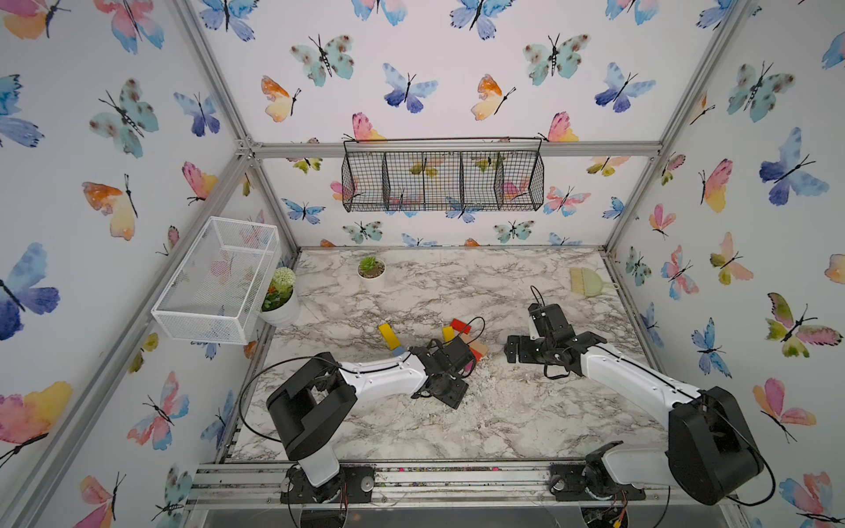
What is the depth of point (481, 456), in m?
0.798
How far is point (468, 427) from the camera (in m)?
0.837
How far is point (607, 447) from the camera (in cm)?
67.3
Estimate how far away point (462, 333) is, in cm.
99.5
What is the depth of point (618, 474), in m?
0.620
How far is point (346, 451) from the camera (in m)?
0.805
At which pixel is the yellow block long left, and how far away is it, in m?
(394, 343), 0.983 m
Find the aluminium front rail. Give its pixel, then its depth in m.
(523, 481), 0.763 m
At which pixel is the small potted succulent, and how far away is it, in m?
(371, 269), 1.058 m
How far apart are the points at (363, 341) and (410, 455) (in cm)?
34.2
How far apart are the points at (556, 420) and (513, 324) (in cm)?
29.3
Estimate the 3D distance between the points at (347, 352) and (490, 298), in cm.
48.0
